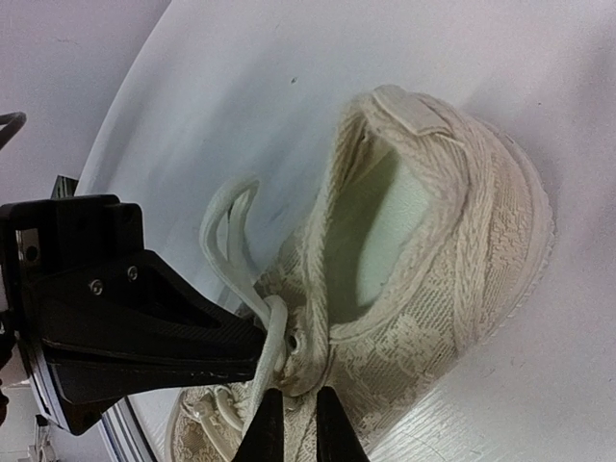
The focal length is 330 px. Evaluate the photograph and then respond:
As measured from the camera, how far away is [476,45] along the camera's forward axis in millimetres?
131

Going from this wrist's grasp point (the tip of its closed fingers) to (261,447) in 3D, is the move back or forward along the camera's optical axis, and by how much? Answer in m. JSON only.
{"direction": "back", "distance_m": 0.031}

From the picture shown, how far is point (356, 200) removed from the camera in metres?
0.104

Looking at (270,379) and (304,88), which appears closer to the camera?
(270,379)

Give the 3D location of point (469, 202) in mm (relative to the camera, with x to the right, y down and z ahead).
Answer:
(35, -6, 62)

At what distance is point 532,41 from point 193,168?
9.51 inches

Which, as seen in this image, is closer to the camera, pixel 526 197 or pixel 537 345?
pixel 526 197

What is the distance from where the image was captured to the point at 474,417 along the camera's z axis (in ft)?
0.369

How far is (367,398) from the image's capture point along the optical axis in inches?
3.31

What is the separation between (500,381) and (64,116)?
58.7cm

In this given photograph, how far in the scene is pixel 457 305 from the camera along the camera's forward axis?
70 mm

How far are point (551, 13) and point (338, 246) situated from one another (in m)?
0.159

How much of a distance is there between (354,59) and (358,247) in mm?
124

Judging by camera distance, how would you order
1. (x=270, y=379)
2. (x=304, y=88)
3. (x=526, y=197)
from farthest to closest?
1. (x=304, y=88)
2. (x=270, y=379)
3. (x=526, y=197)

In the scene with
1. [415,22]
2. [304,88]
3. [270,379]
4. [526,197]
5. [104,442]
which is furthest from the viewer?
[104,442]

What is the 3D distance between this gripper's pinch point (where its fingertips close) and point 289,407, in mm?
10

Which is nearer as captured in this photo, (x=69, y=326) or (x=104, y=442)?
(x=69, y=326)

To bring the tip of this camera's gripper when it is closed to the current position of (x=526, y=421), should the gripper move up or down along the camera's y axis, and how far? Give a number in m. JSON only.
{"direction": "down", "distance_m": 0.027}

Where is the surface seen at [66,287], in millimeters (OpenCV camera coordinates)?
(-80, 19, 93)

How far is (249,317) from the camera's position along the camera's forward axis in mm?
123

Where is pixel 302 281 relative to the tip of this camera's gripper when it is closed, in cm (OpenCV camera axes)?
(-0.2, -3.5, 0.9)

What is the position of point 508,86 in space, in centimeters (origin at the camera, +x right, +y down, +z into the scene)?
(9.5, -6.6, 12.1)

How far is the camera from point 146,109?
1.082 feet

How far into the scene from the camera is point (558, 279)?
0.102 m

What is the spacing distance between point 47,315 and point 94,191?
1.252ft

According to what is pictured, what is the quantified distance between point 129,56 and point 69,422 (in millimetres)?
482

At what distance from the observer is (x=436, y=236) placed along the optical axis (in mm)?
61
